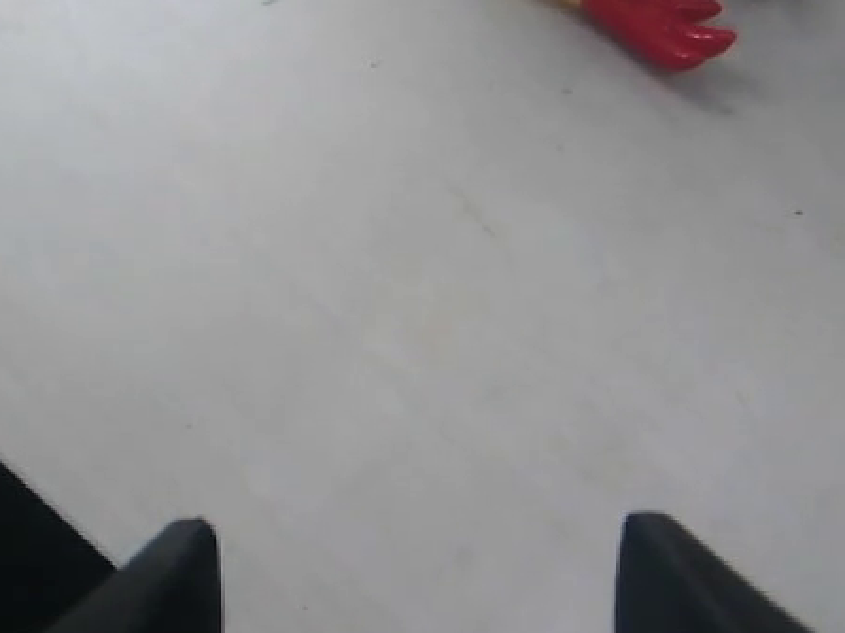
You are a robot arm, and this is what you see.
Q1. Determine the axial distance between the fingertips and the small chicken at (658, 25). Measure in centimeters. Tell me briefly.
A1. Around 19.7 cm to go.

Q2. Sideways, where's the small chicken at (658, 25) compared to the fingertips (centimeters)? Tell me briefly.
A2. 7.5 cm to the right, more or less.

Q3. Camera frame question: should the TCP go up or down to point at the small chicken at (658, 25)? Tell me briefly.
A3. Up, toward the small chicken at (658, 25).

